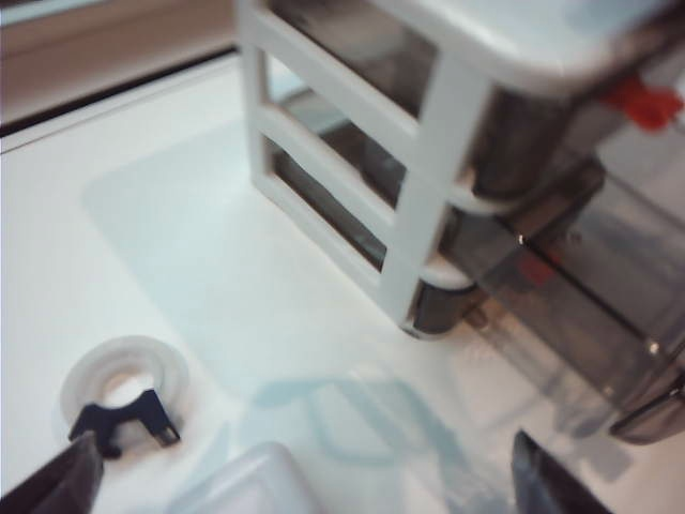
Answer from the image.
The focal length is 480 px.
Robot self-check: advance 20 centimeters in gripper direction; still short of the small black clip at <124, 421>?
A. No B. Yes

A

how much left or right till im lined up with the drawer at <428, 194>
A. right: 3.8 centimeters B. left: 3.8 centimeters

A

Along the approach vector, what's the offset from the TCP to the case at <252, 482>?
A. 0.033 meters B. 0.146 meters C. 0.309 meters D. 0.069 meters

D

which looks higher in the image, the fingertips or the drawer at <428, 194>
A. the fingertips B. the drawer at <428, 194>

B

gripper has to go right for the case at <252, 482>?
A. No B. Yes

A

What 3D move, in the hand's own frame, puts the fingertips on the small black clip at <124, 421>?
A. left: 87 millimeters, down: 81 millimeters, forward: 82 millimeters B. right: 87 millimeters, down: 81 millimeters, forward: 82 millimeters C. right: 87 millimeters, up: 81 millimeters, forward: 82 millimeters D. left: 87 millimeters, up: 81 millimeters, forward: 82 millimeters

A

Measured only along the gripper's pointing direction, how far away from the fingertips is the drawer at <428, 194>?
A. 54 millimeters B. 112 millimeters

B

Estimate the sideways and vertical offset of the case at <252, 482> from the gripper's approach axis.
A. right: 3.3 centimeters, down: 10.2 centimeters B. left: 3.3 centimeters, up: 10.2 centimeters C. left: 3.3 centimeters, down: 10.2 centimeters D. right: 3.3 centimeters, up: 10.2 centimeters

C

